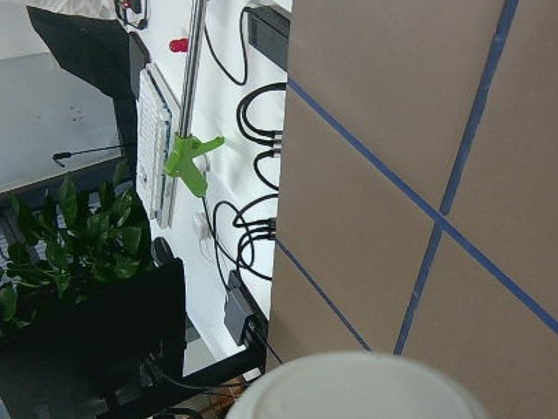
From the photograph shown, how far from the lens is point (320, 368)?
0.141 meters

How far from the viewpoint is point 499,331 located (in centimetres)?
51.4

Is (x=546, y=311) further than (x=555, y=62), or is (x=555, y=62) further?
(x=546, y=311)

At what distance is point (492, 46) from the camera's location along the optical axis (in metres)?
0.424

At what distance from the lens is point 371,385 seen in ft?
0.443

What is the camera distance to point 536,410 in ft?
1.662

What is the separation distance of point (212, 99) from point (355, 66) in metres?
0.514

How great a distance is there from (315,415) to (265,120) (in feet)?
2.437

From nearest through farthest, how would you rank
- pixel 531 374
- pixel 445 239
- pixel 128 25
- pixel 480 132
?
pixel 480 132
pixel 531 374
pixel 445 239
pixel 128 25

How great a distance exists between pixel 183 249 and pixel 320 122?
89.6 centimetres

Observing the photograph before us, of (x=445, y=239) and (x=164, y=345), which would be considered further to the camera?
(x=164, y=345)

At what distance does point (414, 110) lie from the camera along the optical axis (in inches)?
20.28

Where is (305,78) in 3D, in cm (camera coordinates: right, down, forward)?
(2.7, -13.0, 63.9)

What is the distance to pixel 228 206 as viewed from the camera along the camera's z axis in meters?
1.142

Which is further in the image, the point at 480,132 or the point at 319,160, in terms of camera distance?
the point at 319,160

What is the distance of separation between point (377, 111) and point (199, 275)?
37.37 inches

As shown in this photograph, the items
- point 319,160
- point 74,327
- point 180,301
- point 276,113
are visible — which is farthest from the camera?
point 180,301

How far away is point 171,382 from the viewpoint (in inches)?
45.89

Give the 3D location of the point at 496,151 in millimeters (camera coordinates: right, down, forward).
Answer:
(156, -41, 452)

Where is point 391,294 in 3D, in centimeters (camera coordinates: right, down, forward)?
(11.3, 8.6, 63.8)

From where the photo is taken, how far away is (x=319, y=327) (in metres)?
0.817

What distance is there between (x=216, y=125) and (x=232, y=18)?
0.725ft

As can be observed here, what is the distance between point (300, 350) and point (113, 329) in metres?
0.317
